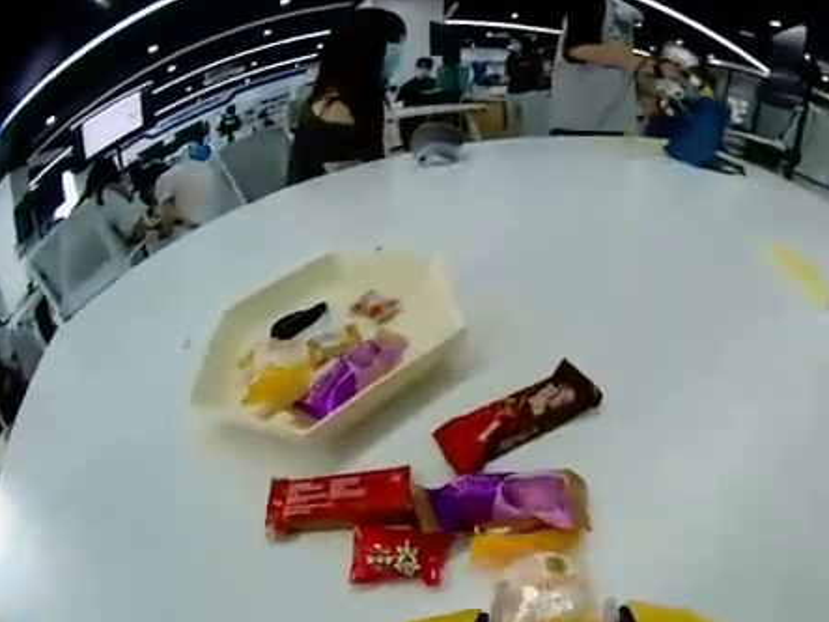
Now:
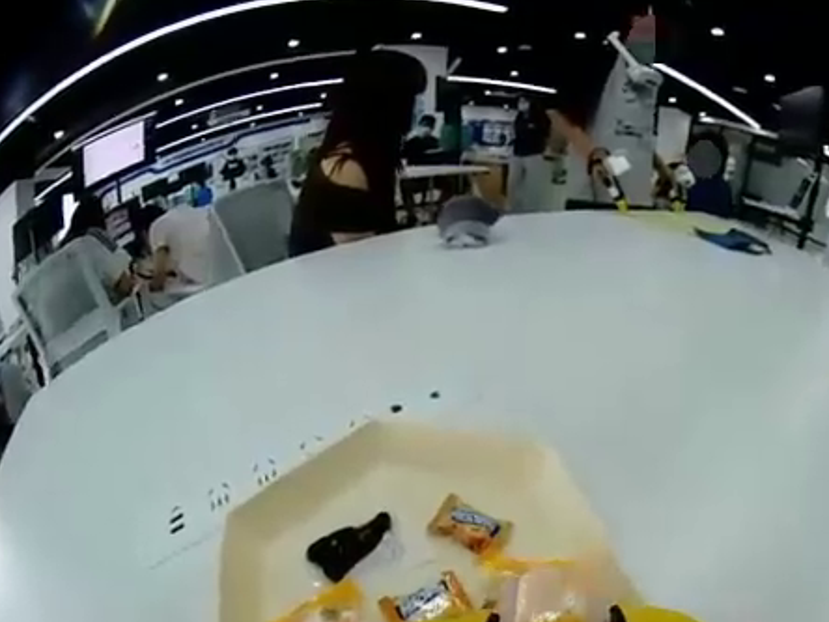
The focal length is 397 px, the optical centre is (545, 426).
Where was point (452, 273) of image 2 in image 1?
[419, 183]
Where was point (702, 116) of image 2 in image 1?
[711, 58]
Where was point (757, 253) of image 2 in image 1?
[728, 172]
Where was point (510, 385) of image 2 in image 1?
[438, 243]
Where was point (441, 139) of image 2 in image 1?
[438, 79]
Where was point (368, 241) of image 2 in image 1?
[356, 169]
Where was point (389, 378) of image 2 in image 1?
[352, 247]
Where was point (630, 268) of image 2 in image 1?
[578, 174]
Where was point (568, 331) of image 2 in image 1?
[498, 212]
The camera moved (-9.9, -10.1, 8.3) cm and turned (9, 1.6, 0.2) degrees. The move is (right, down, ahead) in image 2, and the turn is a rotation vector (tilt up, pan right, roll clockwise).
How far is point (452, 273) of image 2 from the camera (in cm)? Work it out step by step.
Same point in image 1: (419, 183)
Lens distortion: too large to triangulate
Depth by eye ≈ 53.3 cm
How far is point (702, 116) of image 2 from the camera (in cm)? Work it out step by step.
Same point in image 1: (711, 58)
Lens distortion: too large to triangulate
Depth by eye ≈ 408.1 cm
